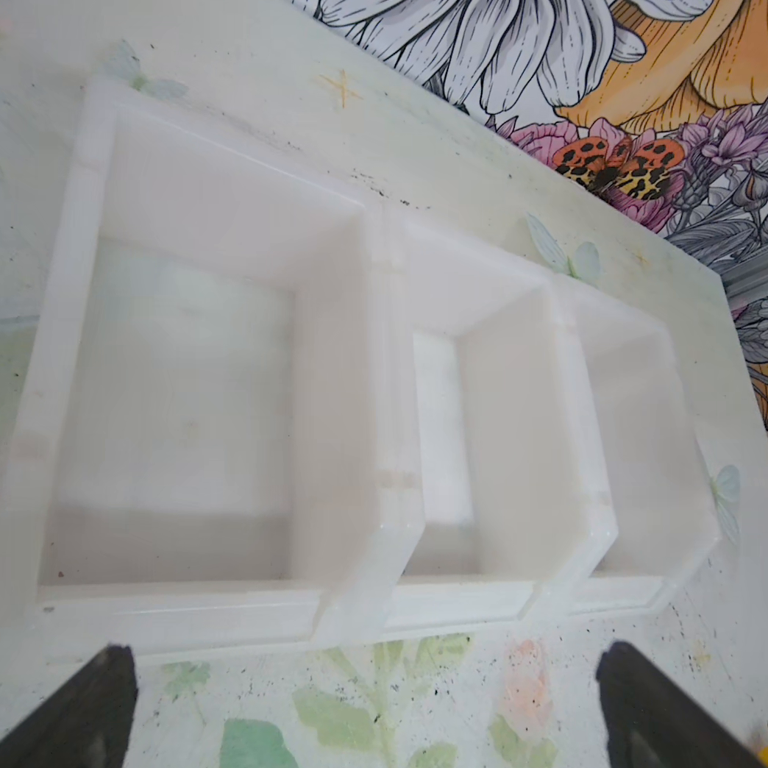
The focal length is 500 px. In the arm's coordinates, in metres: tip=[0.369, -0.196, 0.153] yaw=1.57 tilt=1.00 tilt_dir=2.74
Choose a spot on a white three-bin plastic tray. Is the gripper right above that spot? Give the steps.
White three-bin plastic tray: pixel (351, 432)
Spot straight below the gripper: (207, 658)
Gap right in the image ≈ 0.041 m
Gap up in the image ≈ 0.078 m
Image right, in the arm's axes = (cos(yaw), sin(yaw)) = (cos(1.57), sin(1.57)) = (0.001, 1.000)
Image up, in the arm's axes = (-sin(yaw), cos(yaw)) = (-1.000, 0.001)
Move = gap right · image right + gap up · image up = 0.041 · (0.001, 1.000) + 0.078 · (-1.000, 0.001) = (-0.078, 0.041) m
New position = tip + move = (0.369, -0.196) + (-0.078, 0.041) = (0.291, -0.155) m
Distance to move = √((-0.078)² + 0.041²) = 0.088 m
Lined up (within 0.02 m)? 0.088 ≥ 0.02, so no
